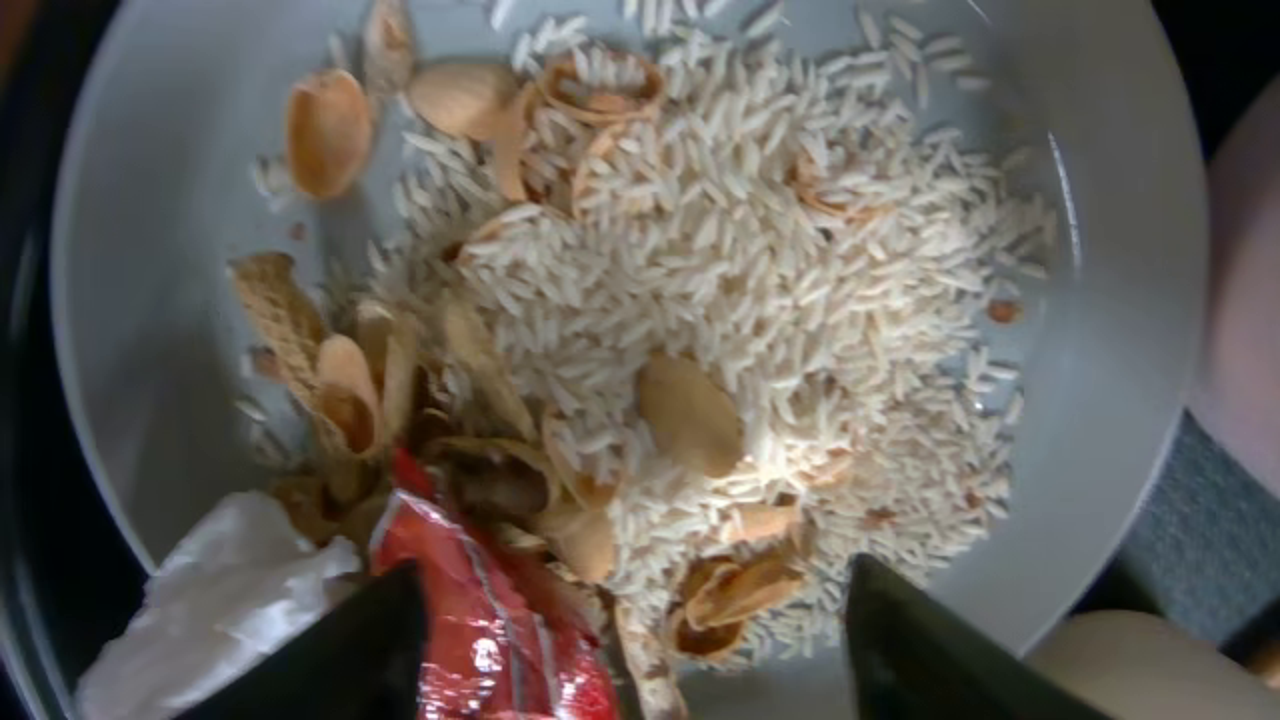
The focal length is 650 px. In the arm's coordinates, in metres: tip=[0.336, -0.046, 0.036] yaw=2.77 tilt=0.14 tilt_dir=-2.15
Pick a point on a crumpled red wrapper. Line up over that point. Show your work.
Crumpled red wrapper: at (503, 641)
Where the gripper would land: (633, 524)
Offset right in the picture ~ -0.019 m
Offset up in the picture ~ -0.009 m
Picture right, in the arm's axes = (cos(yaw), sin(yaw)) = (cos(2.77), sin(2.77)) = (-0.932, 0.363)
Picture up, in the arm's axes = (-sin(yaw), cos(yaw)) = (-0.363, -0.932)
Move = offset right * picture right + offset up * picture up = -0.019 * (-0.932, 0.363) + (-0.009) * (-0.363, -0.932) = (0.021, 0.001) m
Goal = tip + move = (0.336, -0.046) + (0.021, 0.001) = (0.357, -0.045) m
Length of the move = sqrt(0.021**2 + 0.001**2) = 0.021 m
Lined up before the move (within 0.02 m)? 0.021 >= 0.02, so no
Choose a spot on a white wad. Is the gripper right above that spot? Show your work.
White wad: at (223, 603)
Where the gripper would land: (633, 524)
Offset right in the picture ~ -0.064 m
Offset up in the picture ~ -0.007 m
Picture right, in the arm's axes = (cos(yaw), sin(yaw)) = (cos(2.77), sin(2.77)) = (-0.932, 0.363)
Picture up, in the arm's axes = (-sin(yaw), cos(yaw)) = (-0.363, -0.932)
Move = offset right * picture right + offset up * picture up = -0.064 * (-0.932, 0.363) + (-0.007) * (-0.363, -0.932) = (0.062, -0.017) m
Goal = tip + move = (0.336, -0.046) + (0.062, -0.017) = (0.398, -0.063) m
Length of the move = sqrt(0.062**2 + (-0.017)**2) = 0.064 m
Lined up (within 0.02 m)? 0.064 >= 0.02, so no
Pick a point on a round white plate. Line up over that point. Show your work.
Round white plate: at (1121, 301)
Where the gripper would land: (633, 524)
Offset right in the picture ~ 0.086 m
Offset up in the picture ~ 0.037 m
Picture right, in the arm's axes = (cos(yaw), sin(yaw)) = (cos(2.77), sin(2.77)) = (-0.932, 0.363)
Picture up, in the arm's axes = (-sin(yaw), cos(yaw)) = (-0.363, -0.932)
Move = offset right * picture right + offset up * picture up = 0.086 * (-0.932, 0.363) + 0.037 * (-0.363, -0.932) = (-0.094, -0.003) m
Goal = tip + move = (0.336, -0.046) + (-0.094, -0.003) = (0.242, -0.049) m
Length of the move = sqrt((-0.094)**2 + (-0.003)**2) = 0.094 m
Lined up before the move (within 0.02 m)? 0.094 >= 0.02, so no
